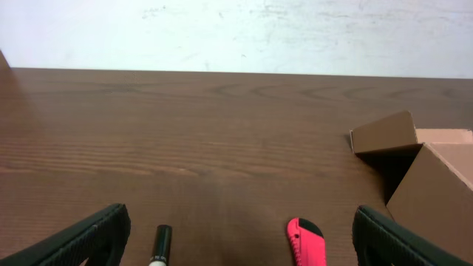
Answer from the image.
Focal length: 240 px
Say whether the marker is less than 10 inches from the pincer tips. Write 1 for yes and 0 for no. 1
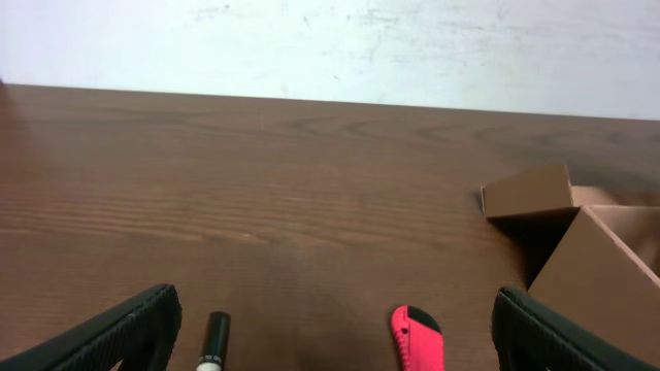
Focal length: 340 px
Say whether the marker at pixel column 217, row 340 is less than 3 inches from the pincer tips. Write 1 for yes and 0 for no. 0
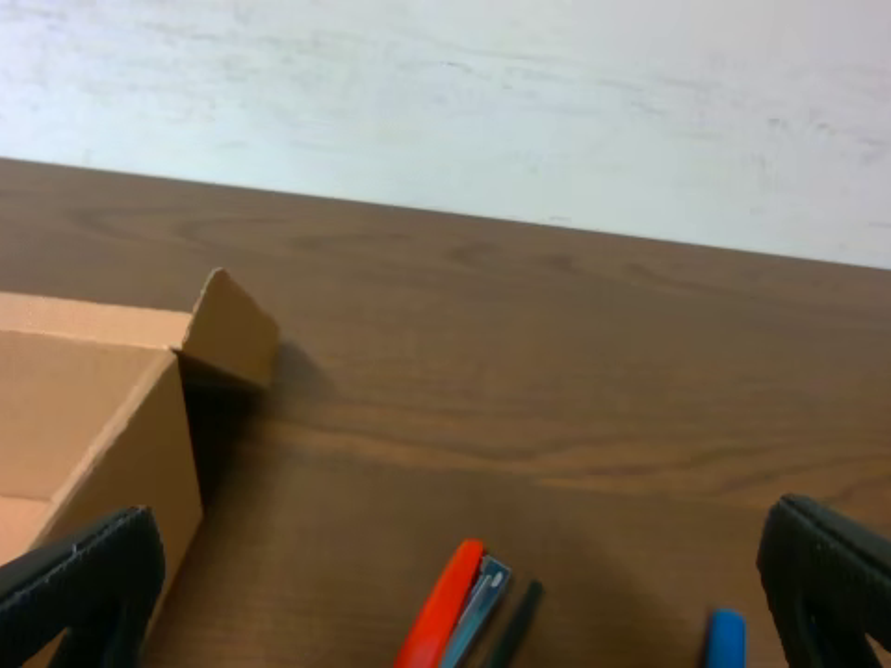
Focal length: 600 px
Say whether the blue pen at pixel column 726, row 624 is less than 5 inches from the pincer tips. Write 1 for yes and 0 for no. 0
